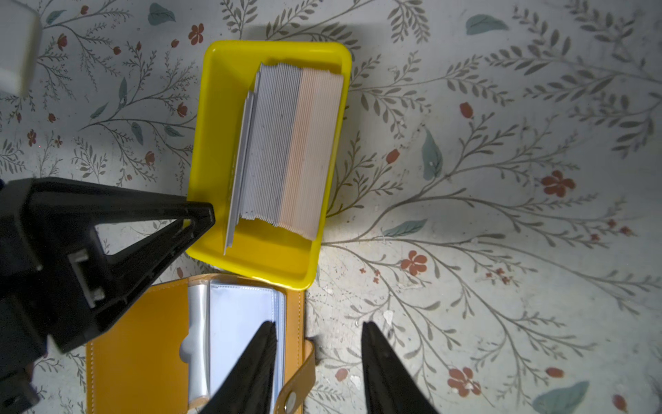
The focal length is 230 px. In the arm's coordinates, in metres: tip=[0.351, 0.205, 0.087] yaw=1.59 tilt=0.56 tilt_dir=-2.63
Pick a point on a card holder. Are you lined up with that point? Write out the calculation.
Card holder: at (136, 341)
Going straight down, the gripper lands at: (347, 278)
Offset right in the image ≈ -0.145 m
Offset up in the image ≈ -0.041 m
Image right, in the arm's axes = (cos(yaw), sin(yaw)) = (cos(1.59), sin(1.59)) = (-0.019, 1.000)
Image up, in the arm's axes = (-sin(yaw), cos(yaw)) = (-1.000, -0.019)
Move = offset right × image right + offset up × image up = -0.145 × (-0.019, 1.000) + (-0.041) × (-1.000, -0.019) = (0.044, -0.144) m
New position = tip + move = (0.351, 0.205) + (0.044, -0.144) = (0.395, 0.061) m
Length of the move = √(0.044² + (-0.144)²) = 0.151 m
Lined up (within 0.02 m)? 0.151 ≥ 0.02, so no
